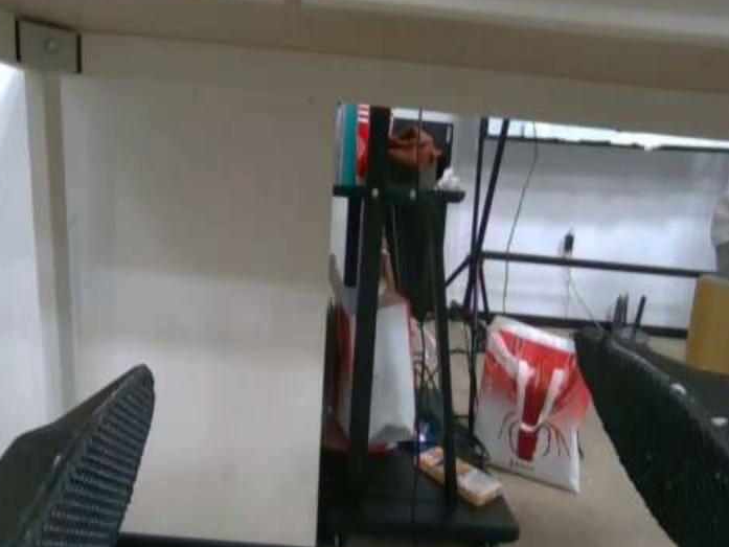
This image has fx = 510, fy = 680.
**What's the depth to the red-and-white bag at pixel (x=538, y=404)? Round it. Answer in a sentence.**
The range from the camera to the red-and-white bag at pixel (x=538, y=404) is 4 feet.

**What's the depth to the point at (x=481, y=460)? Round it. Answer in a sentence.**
The range from the camera to the point at (x=481, y=460) is 4 feet.

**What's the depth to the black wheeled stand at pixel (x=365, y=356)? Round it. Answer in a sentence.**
The range from the camera to the black wheeled stand at pixel (x=365, y=356) is 3 feet.

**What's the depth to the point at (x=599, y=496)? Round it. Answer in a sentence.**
The range from the camera to the point at (x=599, y=496) is 5 feet.

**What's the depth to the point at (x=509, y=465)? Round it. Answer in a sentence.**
The range from the camera to the point at (x=509, y=465) is 5 feet.

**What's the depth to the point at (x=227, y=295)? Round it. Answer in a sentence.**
The range from the camera to the point at (x=227, y=295) is 3 feet.

